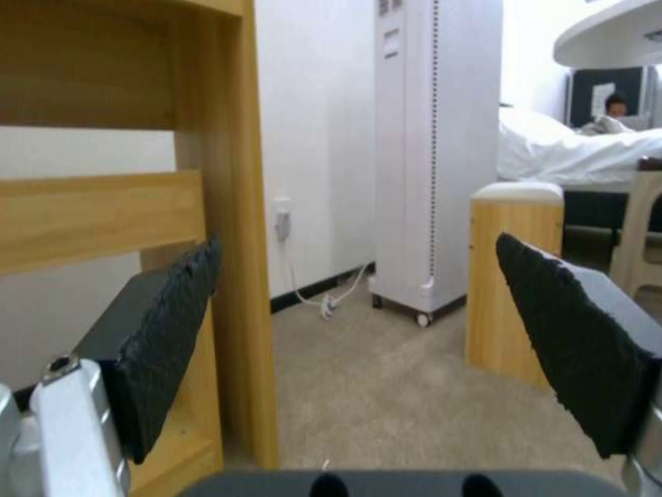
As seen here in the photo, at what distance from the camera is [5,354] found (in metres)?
0.905

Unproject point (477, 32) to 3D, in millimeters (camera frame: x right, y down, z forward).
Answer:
(568, -625, 1291)

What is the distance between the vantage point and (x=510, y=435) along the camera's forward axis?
0.788m

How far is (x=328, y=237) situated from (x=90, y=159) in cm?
103.7

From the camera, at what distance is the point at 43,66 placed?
0.680m

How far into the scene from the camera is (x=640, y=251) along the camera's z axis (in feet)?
4.353

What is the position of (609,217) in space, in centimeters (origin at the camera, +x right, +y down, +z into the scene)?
(155.7, -12.8, 185.5)

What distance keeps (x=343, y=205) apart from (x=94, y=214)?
4.486ft

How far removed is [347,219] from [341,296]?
1.155 ft

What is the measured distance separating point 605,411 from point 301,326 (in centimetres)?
133.8

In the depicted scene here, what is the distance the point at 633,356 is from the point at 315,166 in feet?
5.286

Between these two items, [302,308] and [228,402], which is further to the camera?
[302,308]

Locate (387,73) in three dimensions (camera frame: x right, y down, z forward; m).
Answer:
(0.218, -0.508, 1.306)

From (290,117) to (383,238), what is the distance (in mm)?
586

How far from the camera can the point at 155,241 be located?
1.837 ft

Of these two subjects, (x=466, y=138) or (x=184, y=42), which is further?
(x=466, y=138)

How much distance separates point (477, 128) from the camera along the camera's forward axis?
1.378 metres

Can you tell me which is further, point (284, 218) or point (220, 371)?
point (284, 218)

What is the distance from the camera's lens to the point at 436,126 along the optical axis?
47.51 inches

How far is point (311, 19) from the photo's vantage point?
155.1cm

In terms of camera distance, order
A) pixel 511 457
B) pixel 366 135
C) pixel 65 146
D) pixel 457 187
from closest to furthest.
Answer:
pixel 511 457
pixel 65 146
pixel 457 187
pixel 366 135

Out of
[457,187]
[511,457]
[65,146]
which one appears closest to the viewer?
[511,457]

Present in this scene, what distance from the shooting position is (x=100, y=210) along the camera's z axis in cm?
50.4
